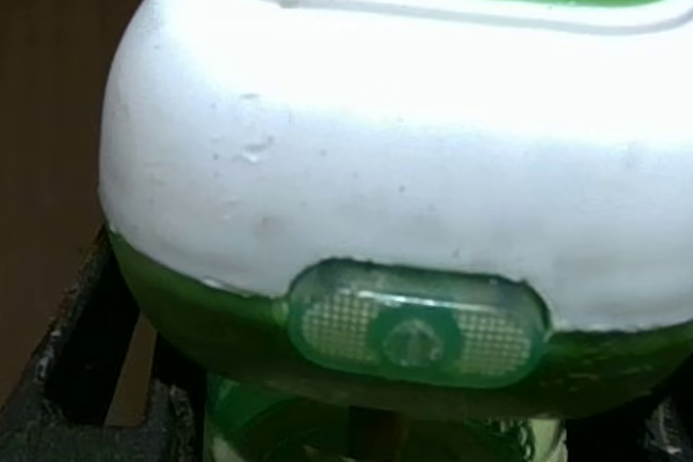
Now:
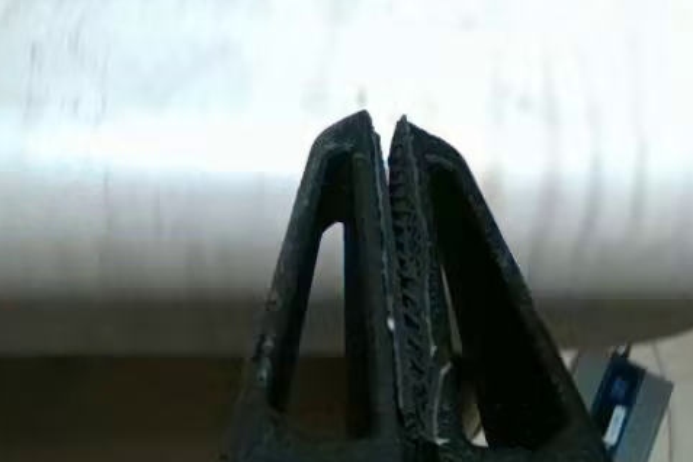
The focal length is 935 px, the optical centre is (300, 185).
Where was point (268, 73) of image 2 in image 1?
out of view
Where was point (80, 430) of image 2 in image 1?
out of view
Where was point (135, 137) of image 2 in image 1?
out of view
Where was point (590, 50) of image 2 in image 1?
out of view
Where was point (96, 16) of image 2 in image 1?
out of view
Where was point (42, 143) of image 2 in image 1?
out of view
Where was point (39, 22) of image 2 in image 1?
out of view
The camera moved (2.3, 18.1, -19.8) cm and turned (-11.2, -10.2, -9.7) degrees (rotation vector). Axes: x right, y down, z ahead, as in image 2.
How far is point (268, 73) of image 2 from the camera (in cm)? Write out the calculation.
Match in image 1: out of view, so can't triangulate
Depth by eye ≈ 27.1 cm
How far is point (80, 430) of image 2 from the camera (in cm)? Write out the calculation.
Match in image 1: out of view, so can't triangulate
Depth by eye ≈ 95.3 cm
